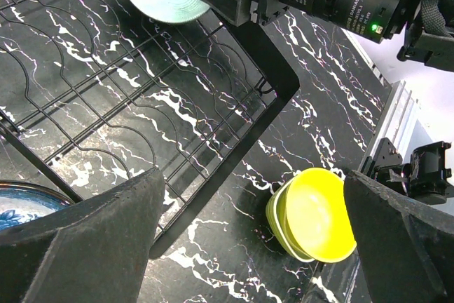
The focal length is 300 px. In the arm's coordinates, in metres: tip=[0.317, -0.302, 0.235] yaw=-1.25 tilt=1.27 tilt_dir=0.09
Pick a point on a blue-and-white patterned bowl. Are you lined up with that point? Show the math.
Blue-and-white patterned bowl: at (6, 204)
Spot straight below the gripper: (134, 206)
Gap right in the image ≈ -0.101 m
Gap up in the image ≈ -0.011 m
Image right, in the arm's axes = (cos(yaw), sin(yaw)) = (cos(-1.25), sin(-1.25)) = (0.315, -0.949)
Image up, in the arm's axes = (-sin(yaw), cos(yaw)) = (0.949, 0.315)
Move = gap right × image right + gap up × image up = -0.101 × (0.315, -0.949) + (-0.011) × (0.949, 0.315) = (-0.042, 0.092) m
Target = tip + move = (0.317, -0.302) + (-0.042, 0.092) = (0.275, -0.210) m
Length of the move = √((-0.042)² + 0.092²) = 0.101 m
Lined up (within 0.02 m)? 0.101 ≥ 0.02, so no
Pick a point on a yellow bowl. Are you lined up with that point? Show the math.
Yellow bowl: at (319, 229)
Spot straight below the gripper: (134, 206)
Gap right in the image ≈ 0.230 m
Gap up in the image ≈ -0.021 m
Image right, in the arm's axes = (cos(yaw), sin(yaw)) = (cos(-1.25), sin(-1.25)) = (0.315, -0.949)
Image up, in the arm's axes = (-sin(yaw), cos(yaw)) = (0.949, 0.315)
Move = gap right × image right + gap up × image up = 0.230 × (0.315, -0.949) + (-0.021) × (0.949, 0.315) = (0.053, -0.225) m
Target = tip + move = (0.317, -0.302) + (0.053, -0.225) = (0.370, -0.527) m
Length of the move = √(0.053² + (-0.225)²) = 0.231 m
Lined up (within 0.02 m)? 0.231 ≥ 0.02, so no
